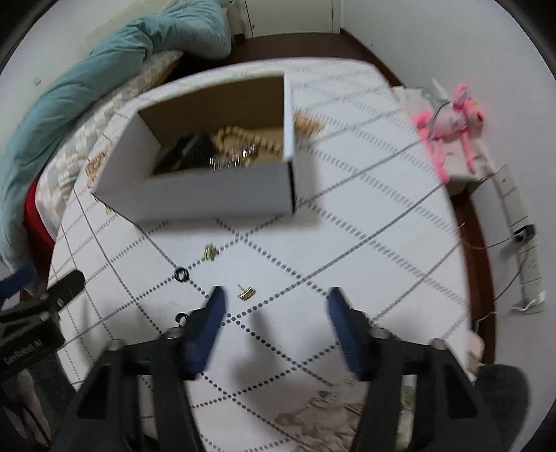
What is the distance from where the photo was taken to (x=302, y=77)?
27.0 centimetres

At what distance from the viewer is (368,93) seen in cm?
24.3

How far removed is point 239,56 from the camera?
124.0 centimetres

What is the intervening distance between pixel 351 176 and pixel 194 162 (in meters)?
0.156

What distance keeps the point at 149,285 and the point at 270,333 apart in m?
0.123

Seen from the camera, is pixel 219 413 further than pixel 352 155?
No

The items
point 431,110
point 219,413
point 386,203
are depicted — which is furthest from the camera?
point 431,110

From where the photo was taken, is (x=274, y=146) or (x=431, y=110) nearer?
(x=274, y=146)

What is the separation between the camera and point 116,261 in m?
0.190

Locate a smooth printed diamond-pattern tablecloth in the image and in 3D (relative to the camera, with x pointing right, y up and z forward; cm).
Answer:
[347,243], at (5.9, -0.6, 17.0)

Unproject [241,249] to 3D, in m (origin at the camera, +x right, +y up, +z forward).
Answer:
(-0.029, -0.011, 0.179)

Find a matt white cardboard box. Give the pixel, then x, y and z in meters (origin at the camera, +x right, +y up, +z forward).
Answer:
[208,191], at (-0.050, 0.033, 0.149)

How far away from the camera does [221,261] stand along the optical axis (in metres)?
0.177

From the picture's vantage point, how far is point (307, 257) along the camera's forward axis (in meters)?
0.170

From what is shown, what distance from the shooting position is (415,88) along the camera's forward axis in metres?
0.703

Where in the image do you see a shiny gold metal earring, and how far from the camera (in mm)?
(246, 293), 164 mm

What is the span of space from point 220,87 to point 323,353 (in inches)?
10.17

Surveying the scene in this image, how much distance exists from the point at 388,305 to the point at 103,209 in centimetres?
34.7

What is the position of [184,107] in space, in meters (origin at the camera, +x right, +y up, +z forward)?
(-0.102, 0.143, 0.190)

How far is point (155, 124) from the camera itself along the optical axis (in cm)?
20.5
